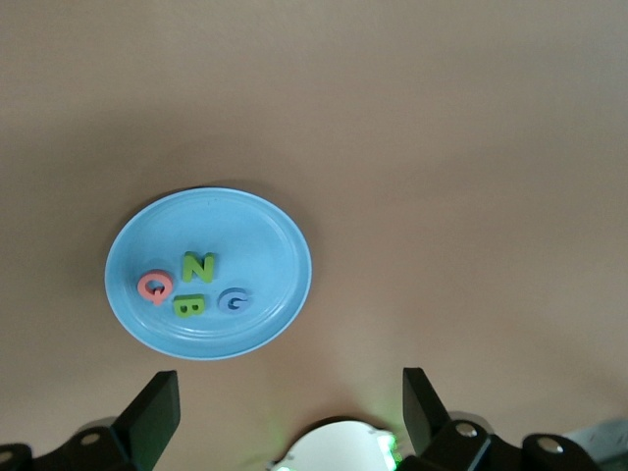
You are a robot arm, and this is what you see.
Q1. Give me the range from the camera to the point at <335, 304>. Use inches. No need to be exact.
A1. 18 in

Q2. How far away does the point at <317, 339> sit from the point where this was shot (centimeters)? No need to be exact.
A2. 47 cm

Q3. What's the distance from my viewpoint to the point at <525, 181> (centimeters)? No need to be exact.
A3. 45 cm

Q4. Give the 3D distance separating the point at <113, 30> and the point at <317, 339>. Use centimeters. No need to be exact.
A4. 38 cm

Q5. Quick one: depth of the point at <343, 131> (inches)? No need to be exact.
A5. 15 in

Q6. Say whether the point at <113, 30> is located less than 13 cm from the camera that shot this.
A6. no

